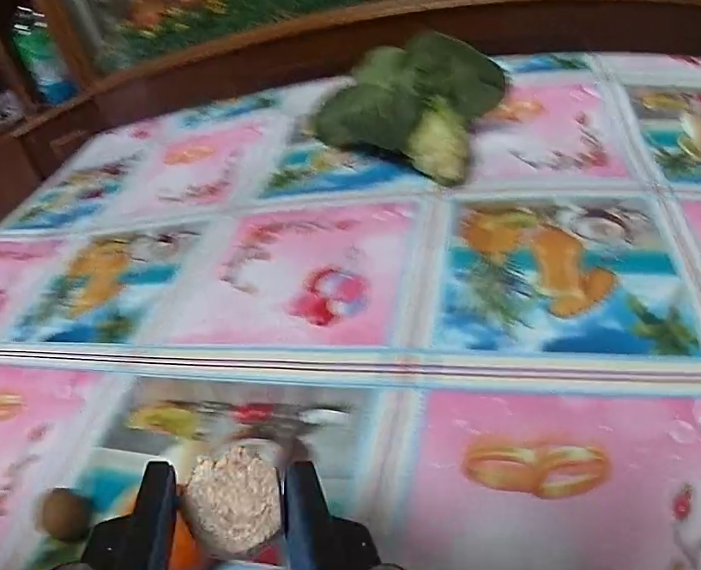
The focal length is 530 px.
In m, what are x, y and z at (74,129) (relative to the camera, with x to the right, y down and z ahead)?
(-0.762, -0.471, 1.322)

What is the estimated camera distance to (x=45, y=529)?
0.565ft

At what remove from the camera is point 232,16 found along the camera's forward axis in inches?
45.86

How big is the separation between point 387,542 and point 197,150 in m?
0.413

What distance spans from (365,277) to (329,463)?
111mm

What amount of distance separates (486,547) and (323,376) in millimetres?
103

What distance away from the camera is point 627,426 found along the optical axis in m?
0.174

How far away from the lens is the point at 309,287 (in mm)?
278

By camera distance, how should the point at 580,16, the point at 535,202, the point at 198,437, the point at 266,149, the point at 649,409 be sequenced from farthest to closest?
1. the point at 580,16
2. the point at 266,149
3. the point at 535,202
4. the point at 198,437
5. the point at 649,409

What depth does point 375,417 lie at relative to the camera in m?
0.202

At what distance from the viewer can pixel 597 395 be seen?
0.188 m

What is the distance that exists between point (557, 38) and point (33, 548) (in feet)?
3.991

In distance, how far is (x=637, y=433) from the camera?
0.170m

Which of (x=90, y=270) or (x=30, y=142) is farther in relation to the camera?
(x=30, y=142)

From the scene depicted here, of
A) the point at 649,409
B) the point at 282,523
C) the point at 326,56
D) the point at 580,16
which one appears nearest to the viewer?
the point at 282,523

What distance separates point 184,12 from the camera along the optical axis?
1.175 m

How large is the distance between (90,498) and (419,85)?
1.000ft

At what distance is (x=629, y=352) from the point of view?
200 millimetres

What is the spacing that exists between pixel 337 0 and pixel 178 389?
45.10 inches

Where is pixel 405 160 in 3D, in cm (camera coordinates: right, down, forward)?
(4.2, -8.9, 37.4)

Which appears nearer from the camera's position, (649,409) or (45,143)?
(649,409)

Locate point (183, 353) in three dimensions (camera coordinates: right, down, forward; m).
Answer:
(-0.085, 0.034, 0.257)
